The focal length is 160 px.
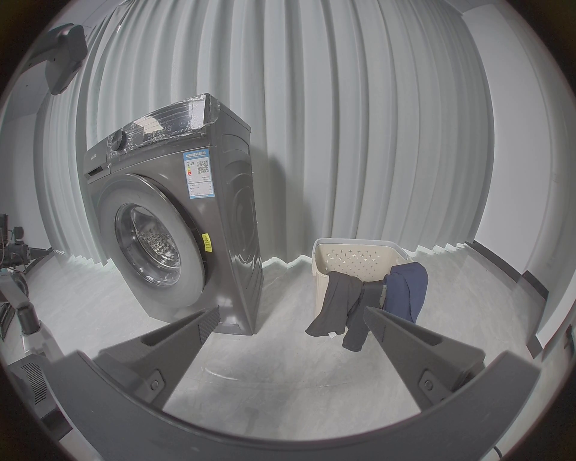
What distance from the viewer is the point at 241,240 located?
19.73 inches

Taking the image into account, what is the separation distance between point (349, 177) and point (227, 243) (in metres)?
0.774

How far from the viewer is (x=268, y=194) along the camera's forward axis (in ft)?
3.051

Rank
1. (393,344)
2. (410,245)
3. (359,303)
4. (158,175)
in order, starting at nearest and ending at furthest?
(393,344)
(158,175)
(359,303)
(410,245)

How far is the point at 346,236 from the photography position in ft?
3.320

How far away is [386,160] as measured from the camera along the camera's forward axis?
0.794 m

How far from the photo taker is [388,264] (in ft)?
2.061

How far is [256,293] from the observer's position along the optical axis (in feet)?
2.237

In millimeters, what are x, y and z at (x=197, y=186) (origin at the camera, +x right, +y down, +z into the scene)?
(-208, -102, 323)

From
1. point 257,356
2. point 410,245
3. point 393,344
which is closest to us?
point 393,344

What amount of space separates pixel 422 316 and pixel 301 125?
1209mm

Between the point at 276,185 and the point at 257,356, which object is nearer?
the point at 257,356

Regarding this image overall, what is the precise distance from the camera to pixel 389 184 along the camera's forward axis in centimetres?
88.5

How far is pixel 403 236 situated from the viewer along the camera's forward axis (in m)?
1.093

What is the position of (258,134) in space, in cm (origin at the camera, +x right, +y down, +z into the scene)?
(-16.2, -52.0, 76.0)

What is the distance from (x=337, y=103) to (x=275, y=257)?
1.043 metres

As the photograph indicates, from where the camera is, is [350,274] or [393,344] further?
[350,274]

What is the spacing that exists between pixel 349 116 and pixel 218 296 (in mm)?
1052

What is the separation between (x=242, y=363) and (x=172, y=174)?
0.675 m

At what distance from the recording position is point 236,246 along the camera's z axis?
457 millimetres

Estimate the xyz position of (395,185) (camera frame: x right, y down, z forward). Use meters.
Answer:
(0.717, -0.305, 0.901)

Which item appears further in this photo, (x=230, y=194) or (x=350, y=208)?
(x=350, y=208)

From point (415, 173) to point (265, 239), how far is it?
1163mm
